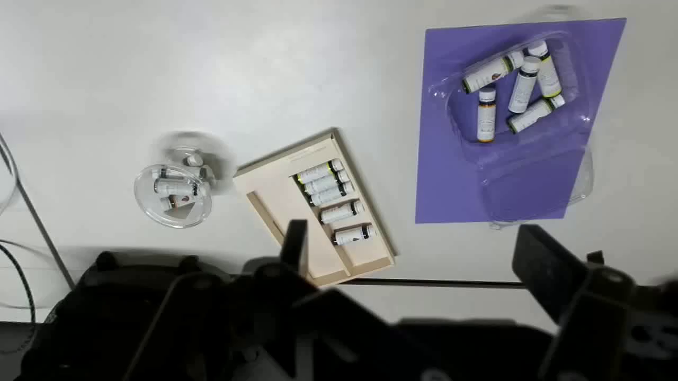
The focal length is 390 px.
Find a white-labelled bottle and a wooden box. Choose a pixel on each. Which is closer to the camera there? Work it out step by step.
White-labelled bottle: pixel (526, 78), depth: about 52.1 cm
Wooden box: pixel (265, 179), depth: about 62.9 cm
Depths: 52.1 < 62.9
Answer: white-labelled bottle
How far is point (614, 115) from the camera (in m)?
0.584
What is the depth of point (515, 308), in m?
0.827
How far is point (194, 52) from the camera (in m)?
0.545
